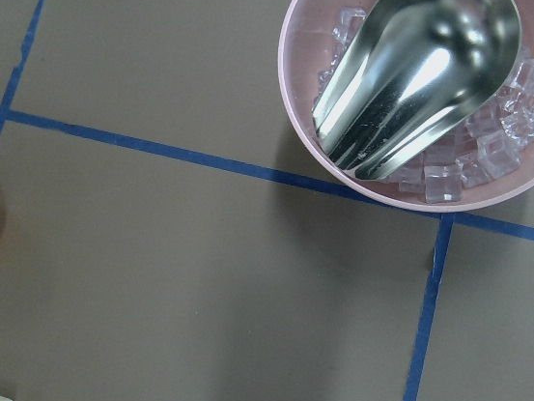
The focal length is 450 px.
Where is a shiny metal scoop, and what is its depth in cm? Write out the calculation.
Pixel: (435, 47)
Endpoints: (370, 13), (471, 114)
Apparent span = √((471 − 370)² + (114 − 13)²) = 143 px
Physical span ≈ 9.6 cm
Distance = focal length × physical span / apparent span = 450 × 9.6 / 143 = 30.2 cm
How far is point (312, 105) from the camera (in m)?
0.32
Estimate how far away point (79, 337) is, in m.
0.37
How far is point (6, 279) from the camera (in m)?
0.38
